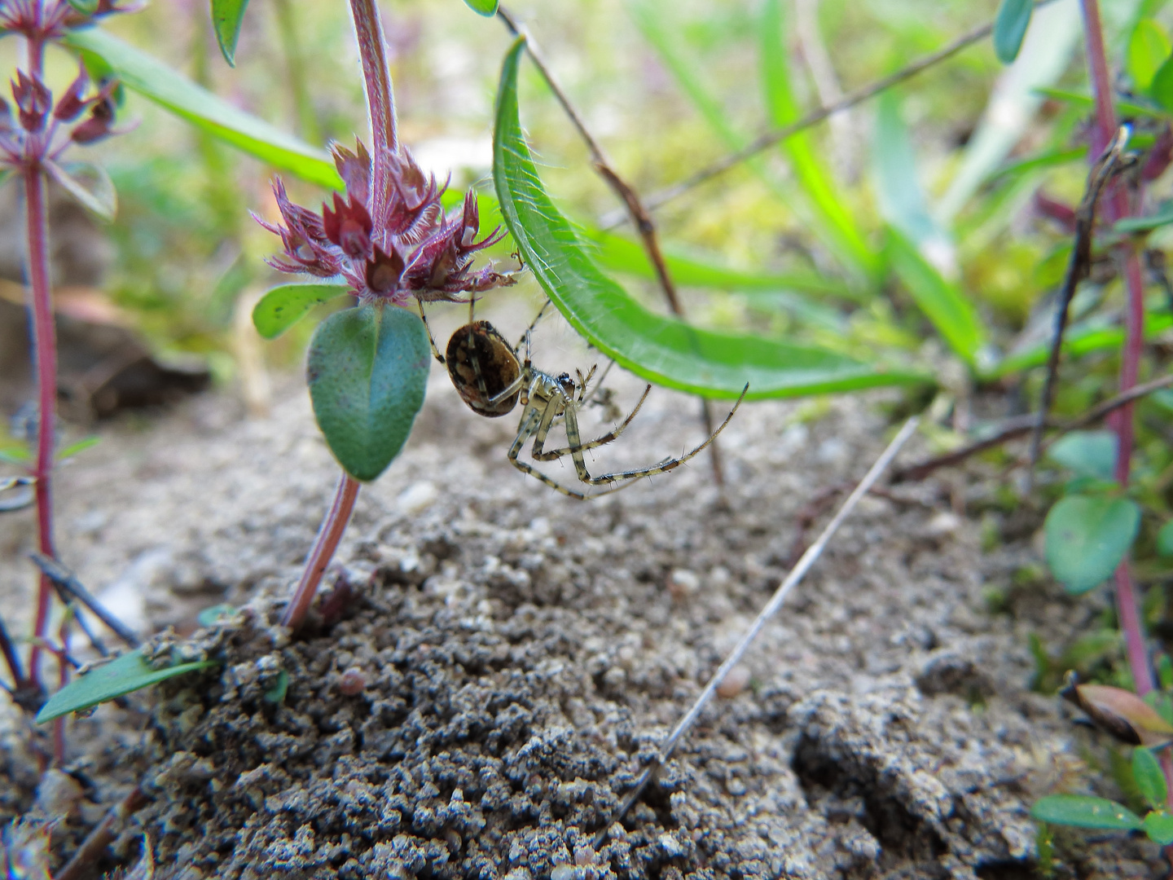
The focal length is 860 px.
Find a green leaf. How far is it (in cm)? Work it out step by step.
Position in the image: (626, 316)
Endpoints: (493, 175), (922, 379)
Apparent size = √((922 - 493)² + (379 - 175)²) = 475 px
Real size ≈ 2.7 cm
Depth = focal length × real size / apparent size = 860 × 2.7 / 475 = 4.9 cm
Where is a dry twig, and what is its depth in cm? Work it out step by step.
Position in the image: (760, 623)
Endpoints: (595, 845), (915, 415)
Apparent size = √((915 - 595)² + (845 - 415)²) = 536 px
Real size ≈ 3.1 cm
Depth = focal length × real size / apparent size = 860 × 3.1 / 536 = 5.0 cm
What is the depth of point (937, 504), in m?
0.064
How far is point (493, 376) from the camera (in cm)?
4.5
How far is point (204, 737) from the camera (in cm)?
4.2
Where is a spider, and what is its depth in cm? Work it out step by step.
Position in the image: (540, 402)
Endpoints: (420, 311), (661, 473)
Apparent size = √((661 - 420)² + (473 - 311)²) = 290 px
Real size ≈ 1.6 cm
Depth = focal length × real size / apparent size = 860 × 1.6 / 290 = 4.7 cm
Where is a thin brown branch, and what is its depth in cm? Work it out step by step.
Position in the image: (628, 203)
Endpoints: (501, 6), (722, 485)
Apparent size = √((722 - 501)² + (485 - 6)²) = 528 px
Real size ≈ 3.3 cm
Depth = focal length × real size / apparent size = 860 × 3.3 / 528 = 5.4 cm
